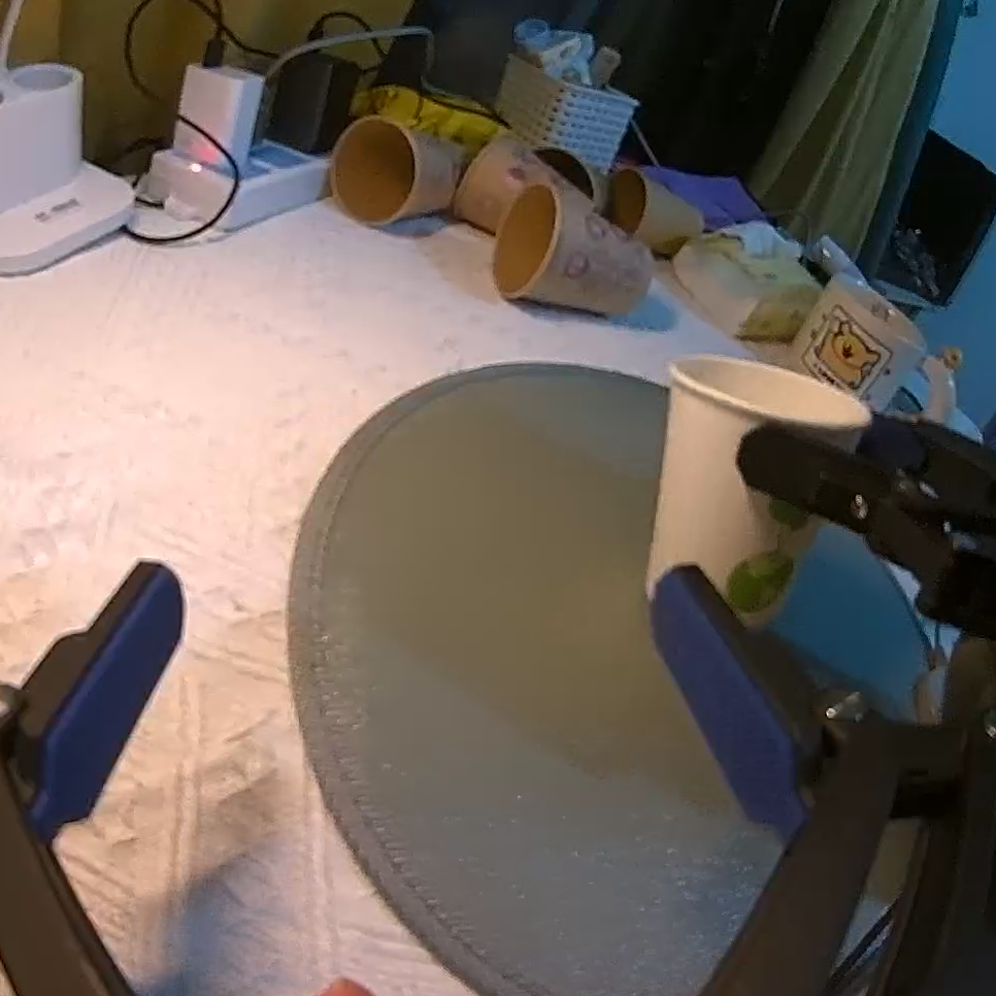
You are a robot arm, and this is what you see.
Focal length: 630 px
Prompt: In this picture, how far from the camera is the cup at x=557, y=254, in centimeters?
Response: 33.5 cm.

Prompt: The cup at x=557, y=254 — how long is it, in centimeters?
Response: 9.8 cm.

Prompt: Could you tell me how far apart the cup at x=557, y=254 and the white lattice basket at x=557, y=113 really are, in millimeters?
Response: 228 mm.

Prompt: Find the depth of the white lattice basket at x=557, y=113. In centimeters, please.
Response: 48.7 cm.

